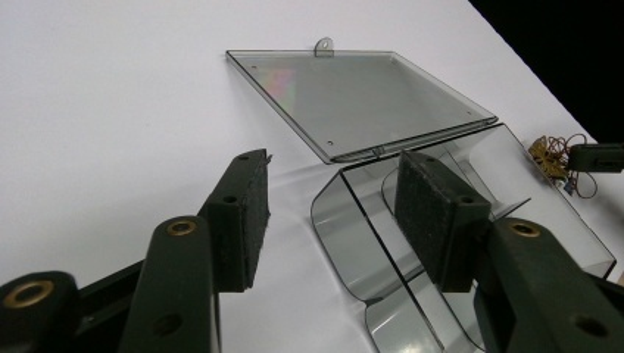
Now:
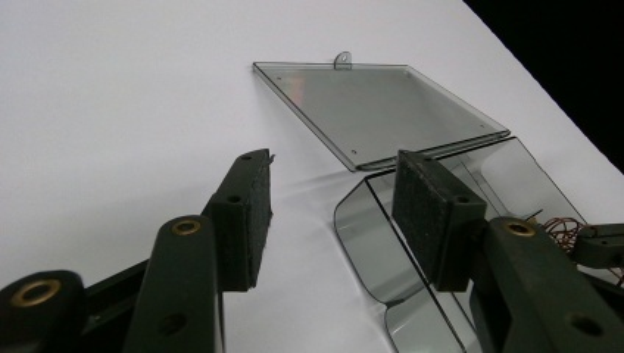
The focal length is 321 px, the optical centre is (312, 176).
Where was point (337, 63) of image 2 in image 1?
[318, 51]
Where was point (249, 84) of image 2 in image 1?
[222, 74]
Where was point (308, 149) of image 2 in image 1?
[285, 141]
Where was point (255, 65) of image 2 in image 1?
[228, 53]
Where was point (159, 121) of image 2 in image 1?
[122, 115]
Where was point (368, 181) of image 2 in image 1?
[343, 174]
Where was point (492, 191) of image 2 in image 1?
[480, 181]
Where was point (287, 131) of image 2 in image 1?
[263, 123]
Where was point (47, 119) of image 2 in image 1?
out of view
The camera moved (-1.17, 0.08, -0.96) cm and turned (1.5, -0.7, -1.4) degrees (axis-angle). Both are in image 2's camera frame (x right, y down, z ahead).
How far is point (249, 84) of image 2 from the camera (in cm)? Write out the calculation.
Same point in image 1: (222, 74)
Lens distortion: small
Without the rotation = (222, 74) rotated by (-1.5, 0.7, 1.4) degrees = (229, 81)
Disparity in x = 229 - 249 = -20 px
Pixels from centre = 229 - 312 = -83 px
Depth = (focal length * move right - pixels from centre * move ahead) / disparity = (321 * (-1.17) - (-83) * (-0.96)) / (-20) = (-375.57 - 79.68) / (-20) = -455.25 / (-20) = 22.8 cm
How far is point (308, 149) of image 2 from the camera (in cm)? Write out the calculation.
Same point in image 1: (285, 141)
Lens distortion: small
Without the rotation = (285, 141) rotated by (-1.5, 0.7, 1.4) degrees = (290, 149)
Disparity in x = 290 - 308 = -18 px
Pixels from centre = 290 - 312 = -22 px
Depth = (focal length * move right - pixels from centre * move ahead) / disparity = (321 * (-1.17) - (-22) * (-0.96)) / (-18) = (-375.57 - 21.12) / (-18) = -396.69 / (-18) = 22.0 cm
